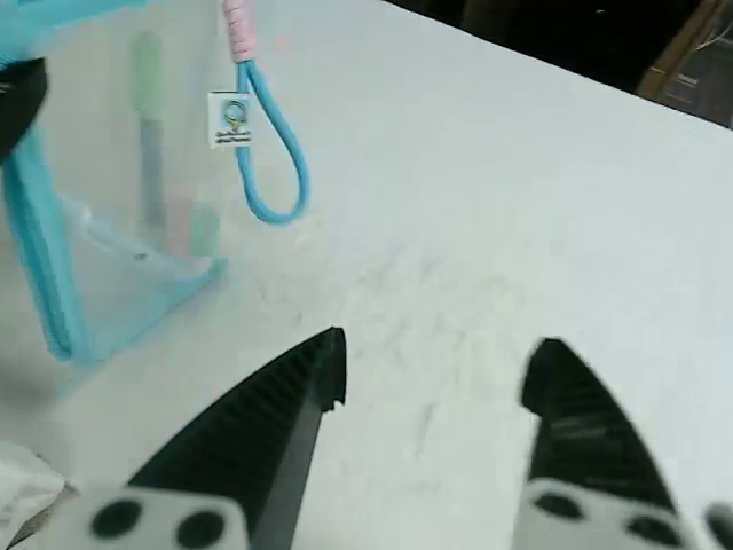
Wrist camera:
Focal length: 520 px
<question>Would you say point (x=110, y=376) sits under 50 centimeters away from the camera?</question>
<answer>yes</answer>
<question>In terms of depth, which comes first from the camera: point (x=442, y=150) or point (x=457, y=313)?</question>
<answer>point (x=457, y=313)</answer>
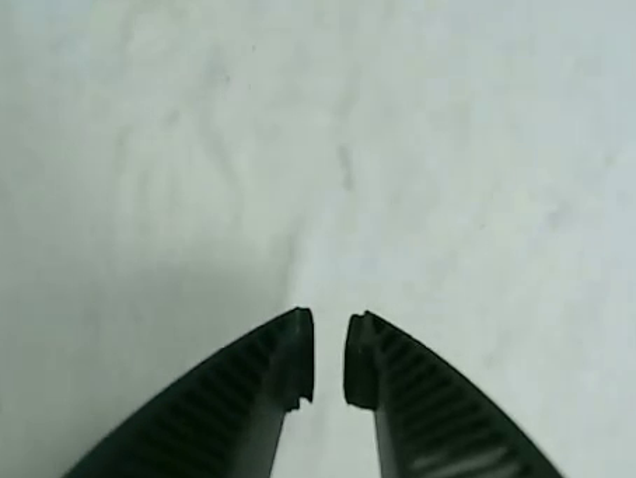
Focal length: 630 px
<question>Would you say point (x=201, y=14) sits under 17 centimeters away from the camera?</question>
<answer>no</answer>
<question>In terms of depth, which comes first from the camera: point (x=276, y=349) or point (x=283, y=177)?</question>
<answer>point (x=276, y=349)</answer>
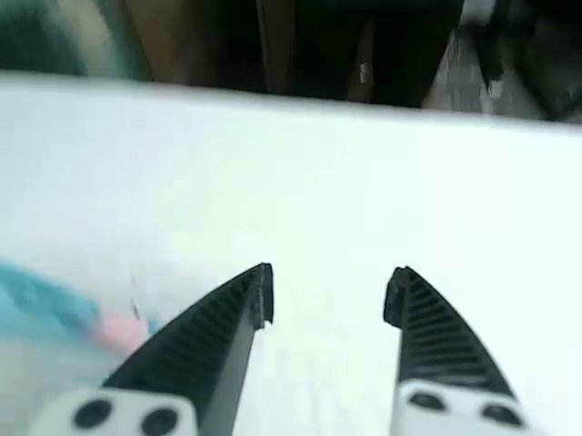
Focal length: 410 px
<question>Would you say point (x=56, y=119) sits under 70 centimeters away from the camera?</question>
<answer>yes</answer>
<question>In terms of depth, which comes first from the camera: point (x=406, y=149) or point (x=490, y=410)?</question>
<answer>point (x=490, y=410)</answer>
